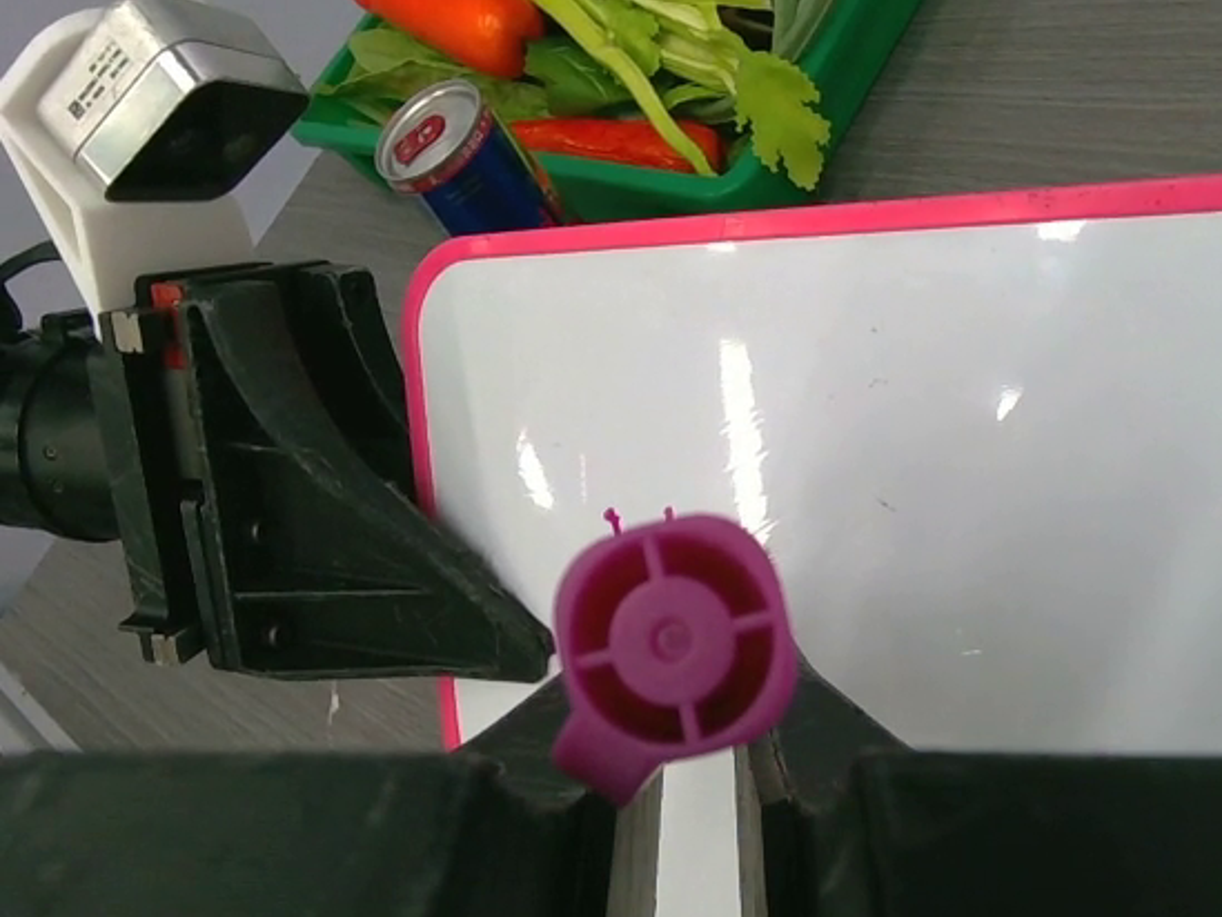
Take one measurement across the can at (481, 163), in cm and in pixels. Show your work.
Actual span ≈ 4.3 cm
Edge pixels: (428, 206), (512, 139)
Span in pixels = √((512 - 428)² + (206 - 139)²) = 107 px
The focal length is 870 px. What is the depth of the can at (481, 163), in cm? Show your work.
Distance from the camera = focal length × actual span / span in pixels = 870 × 4.3 / 107 = 35.0 cm
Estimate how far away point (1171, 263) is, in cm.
14.5
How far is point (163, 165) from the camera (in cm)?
19.6
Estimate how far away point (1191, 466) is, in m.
0.150
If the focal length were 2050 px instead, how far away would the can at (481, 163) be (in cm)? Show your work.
Distance from the camera = focal length × actual span / span in pixels = 2050 × 4.3 / 107 = 82.4 cm
